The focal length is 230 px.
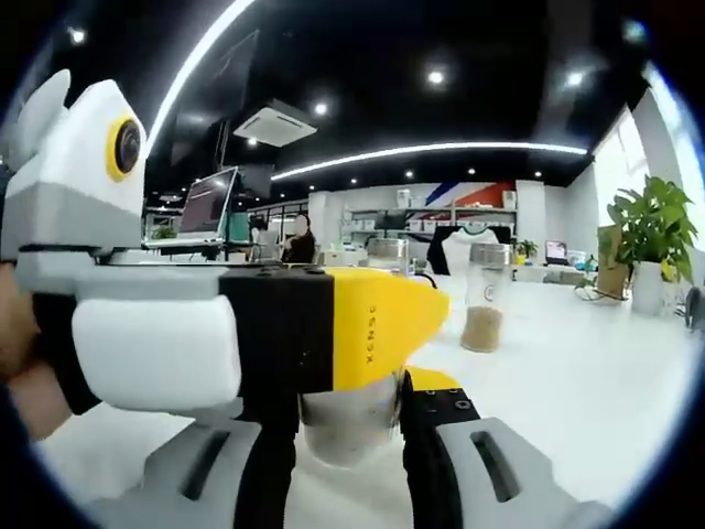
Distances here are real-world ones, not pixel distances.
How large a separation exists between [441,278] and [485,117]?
3.219 metres

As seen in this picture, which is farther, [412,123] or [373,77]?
[412,123]

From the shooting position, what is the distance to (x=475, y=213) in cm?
439.4

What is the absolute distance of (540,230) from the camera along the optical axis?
3.507 metres

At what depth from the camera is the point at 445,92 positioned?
2.181m

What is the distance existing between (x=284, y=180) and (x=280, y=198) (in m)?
0.500

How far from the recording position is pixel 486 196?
436.9 cm

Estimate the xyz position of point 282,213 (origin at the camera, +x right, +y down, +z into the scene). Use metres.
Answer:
(-1.694, -1.300, 5.630)

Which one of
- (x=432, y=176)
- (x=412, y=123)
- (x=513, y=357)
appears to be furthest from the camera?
(x=432, y=176)

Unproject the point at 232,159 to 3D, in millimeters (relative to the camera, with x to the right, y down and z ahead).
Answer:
(-2418, -2188, 4039)

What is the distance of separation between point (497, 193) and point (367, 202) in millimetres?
3110

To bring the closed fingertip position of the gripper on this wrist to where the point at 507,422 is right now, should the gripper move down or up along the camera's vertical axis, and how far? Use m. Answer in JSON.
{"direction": "down", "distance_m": 0.053}

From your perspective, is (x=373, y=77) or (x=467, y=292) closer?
(x=467, y=292)

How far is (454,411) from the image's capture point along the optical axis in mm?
63

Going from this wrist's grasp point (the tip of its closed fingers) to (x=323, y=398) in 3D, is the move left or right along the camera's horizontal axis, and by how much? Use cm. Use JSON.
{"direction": "left", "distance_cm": 2.1}

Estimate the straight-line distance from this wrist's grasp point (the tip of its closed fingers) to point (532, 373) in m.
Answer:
0.179

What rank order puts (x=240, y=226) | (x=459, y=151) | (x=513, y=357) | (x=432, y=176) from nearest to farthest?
(x=513, y=357)
(x=240, y=226)
(x=459, y=151)
(x=432, y=176)

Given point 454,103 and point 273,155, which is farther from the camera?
point 273,155

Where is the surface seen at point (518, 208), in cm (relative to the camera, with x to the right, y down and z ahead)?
(348.4, -115.0, 377.2)

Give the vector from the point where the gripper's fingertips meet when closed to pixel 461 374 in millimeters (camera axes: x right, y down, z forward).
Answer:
(93, 47, 54)

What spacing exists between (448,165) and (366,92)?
2.947 metres

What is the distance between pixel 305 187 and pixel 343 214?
116.5 cm

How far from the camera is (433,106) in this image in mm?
2555

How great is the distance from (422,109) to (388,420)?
3612mm

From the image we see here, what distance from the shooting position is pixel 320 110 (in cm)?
278.3

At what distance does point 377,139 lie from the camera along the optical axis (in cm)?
373.9

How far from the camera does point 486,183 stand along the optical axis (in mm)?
4368
